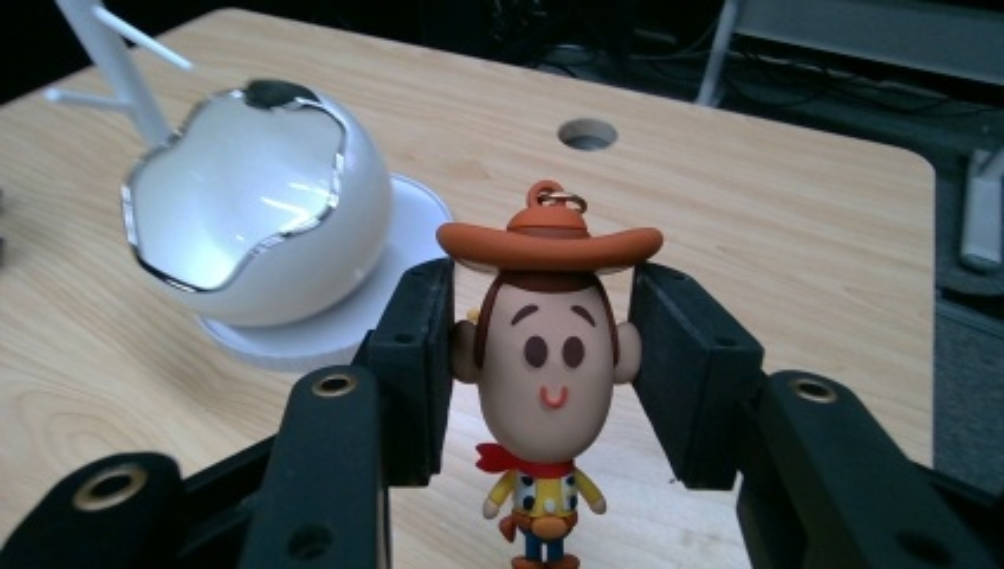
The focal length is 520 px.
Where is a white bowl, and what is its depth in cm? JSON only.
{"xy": [256, 200], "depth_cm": 29.7}
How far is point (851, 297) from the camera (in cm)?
30.2
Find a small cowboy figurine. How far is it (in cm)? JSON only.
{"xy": [545, 354], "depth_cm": 8.7}
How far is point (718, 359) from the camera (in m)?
0.07
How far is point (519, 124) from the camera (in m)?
0.44
